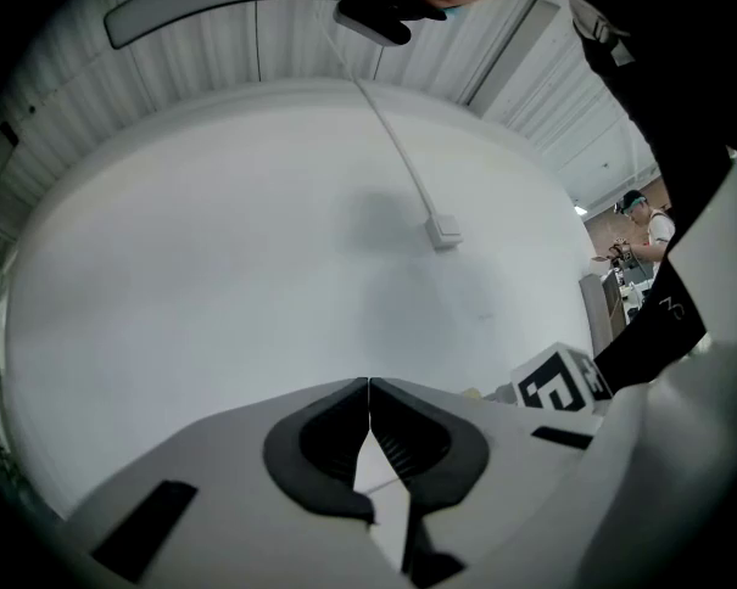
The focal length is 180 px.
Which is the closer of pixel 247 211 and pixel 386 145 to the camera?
pixel 247 211

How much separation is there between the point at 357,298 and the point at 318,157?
0.458 m

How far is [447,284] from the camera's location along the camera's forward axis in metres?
0.469

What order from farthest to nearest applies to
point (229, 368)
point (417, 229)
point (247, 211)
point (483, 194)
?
1. point (483, 194)
2. point (417, 229)
3. point (247, 211)
4. point (229, 368)

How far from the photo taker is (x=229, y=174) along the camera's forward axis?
1.294 ft

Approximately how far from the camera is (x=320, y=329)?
1.201 feet

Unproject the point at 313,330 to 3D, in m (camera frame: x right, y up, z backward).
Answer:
(-0.111, -0.073, -0.362)

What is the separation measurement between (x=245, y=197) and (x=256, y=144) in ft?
0.822

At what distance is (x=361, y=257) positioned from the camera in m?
0.426

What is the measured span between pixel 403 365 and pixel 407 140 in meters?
0.795

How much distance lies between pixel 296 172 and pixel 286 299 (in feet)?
1.221

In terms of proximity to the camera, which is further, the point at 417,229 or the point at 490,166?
the point at 490,166

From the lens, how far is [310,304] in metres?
0.373

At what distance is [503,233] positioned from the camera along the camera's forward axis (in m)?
0.584

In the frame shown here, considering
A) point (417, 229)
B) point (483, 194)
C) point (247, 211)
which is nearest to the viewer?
point (247, 211)

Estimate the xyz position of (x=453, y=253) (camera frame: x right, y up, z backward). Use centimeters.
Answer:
(24.9, 11.9, -50.1)

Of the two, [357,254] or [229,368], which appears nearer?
[229,368]

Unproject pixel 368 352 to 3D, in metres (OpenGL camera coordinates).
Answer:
(0.000, -0.122, -0.378)

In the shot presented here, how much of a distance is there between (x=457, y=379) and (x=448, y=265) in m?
0.302

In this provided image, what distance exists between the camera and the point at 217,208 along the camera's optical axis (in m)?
0.366

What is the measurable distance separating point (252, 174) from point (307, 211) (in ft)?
0.716

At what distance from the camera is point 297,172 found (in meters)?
0.446

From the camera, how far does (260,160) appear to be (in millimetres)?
428
